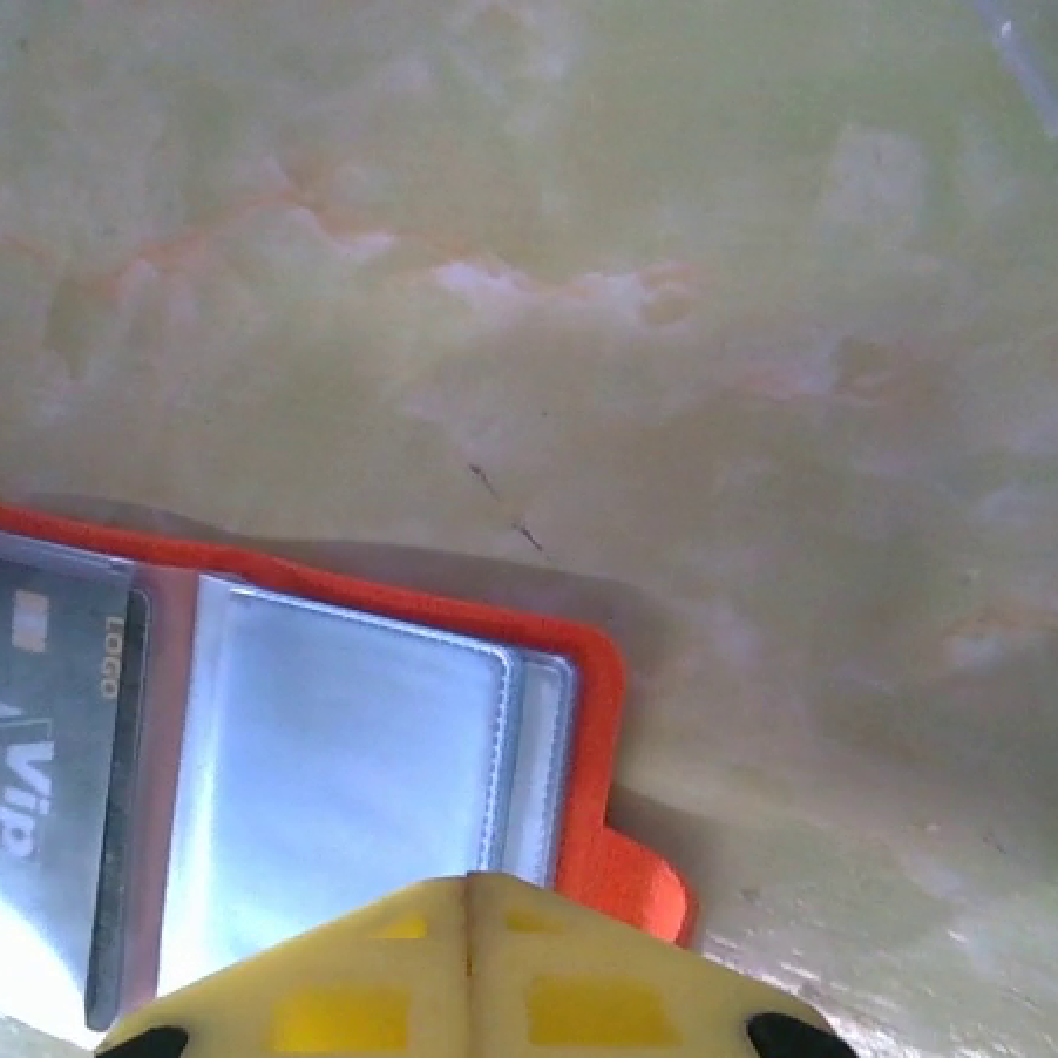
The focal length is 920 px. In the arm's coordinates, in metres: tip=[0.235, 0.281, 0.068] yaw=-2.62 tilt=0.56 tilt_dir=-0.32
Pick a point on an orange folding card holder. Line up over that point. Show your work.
Orange folding card holder: at (613, 873)
Spot straight below the gripper: (592, 794)
Gap right in the picture ≈ 0.001 m
Gap up in the picture ≈ -0.014 m
Picture right, in the arm's axes = (cos(yaw), sin(yaw)) = (cos(-2.62), sin(-2.62)) = (-0.867, -0.498)
Picture up, in the arm's axes = (-sin(yaw), cos(yaw)) = (0.498, -0.867)
Move = gap right × picture right + gap up × picture up = 0.001 × (-0.867, -0.498) + (-0.014) × (0.498, -0.867) = (-0.008, 0.012) m
New position = tip + move = (0.235, 0.281) + (-0.008, 0.012) = (0.227, 0.293) m
Distance to move = √((-0.008)² + 0.012²) = 0.014 m
Already lined up (within 0.02 m)? 0.014 < 0.02, so yes
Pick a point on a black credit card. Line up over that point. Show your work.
Black credit card: at (29, 737)
Spot straight below the gripper: (592, 794)
Gap right in the picture ≈ -0.107 m
Gap up in the picture ≈ 0.004 m
Picture right, in the arm's axes = (cos(yaw), sin(yaw)) = (cos(-2.62), sin(-2.62)) = (-0.867, -0.498)
Picture up, in the arm's axes = (-sin(yaw), cos(yaw)) = (0.498, -0.867)
Move = gap right × picture right + gap up × picture up = -0.107 × (-0.867, -0.498) + 0.004 × (0.498, -0.867) = (0.095, 0.050) m
New position = tip + move = (0.235, 0.281) + (0.095, 0.050) = (0.330, 0.331) m
Distance to move = √(0.095² + 0.050²) = 0.107 m
Already lined up (within 0.02 m)? 0.107 ≥ 0.02, so no
